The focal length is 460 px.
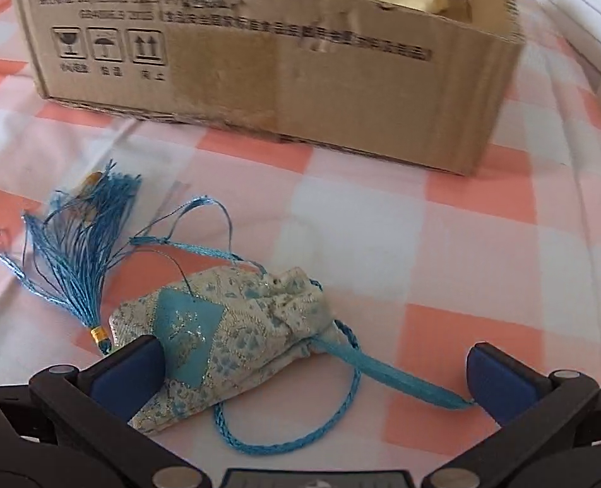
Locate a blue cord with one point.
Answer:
[293, 444]

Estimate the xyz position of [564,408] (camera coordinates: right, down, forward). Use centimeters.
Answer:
(4.7, 3.0, 7.2)

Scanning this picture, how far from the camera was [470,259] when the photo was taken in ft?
0.615

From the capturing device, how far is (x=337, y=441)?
13.9 centimetres

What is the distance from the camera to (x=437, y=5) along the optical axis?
30.7cm

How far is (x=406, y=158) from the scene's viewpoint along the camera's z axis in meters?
0.216

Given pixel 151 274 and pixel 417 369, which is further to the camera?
pixel 151 274

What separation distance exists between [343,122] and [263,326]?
0.356 ft

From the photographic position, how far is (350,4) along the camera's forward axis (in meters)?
0.164

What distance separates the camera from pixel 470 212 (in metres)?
0.204

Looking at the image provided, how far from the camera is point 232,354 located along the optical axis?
0.464 ft

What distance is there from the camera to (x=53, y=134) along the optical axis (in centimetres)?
23.0

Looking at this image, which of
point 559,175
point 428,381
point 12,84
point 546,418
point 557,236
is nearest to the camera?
point 546,418

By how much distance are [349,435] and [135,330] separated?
76 mm

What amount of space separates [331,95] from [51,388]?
6.47 inches

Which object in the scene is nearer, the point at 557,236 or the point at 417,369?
the point at 417,369

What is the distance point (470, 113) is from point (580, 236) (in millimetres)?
83

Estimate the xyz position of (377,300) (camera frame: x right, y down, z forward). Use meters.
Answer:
(0.029, 0.021, 0.174)
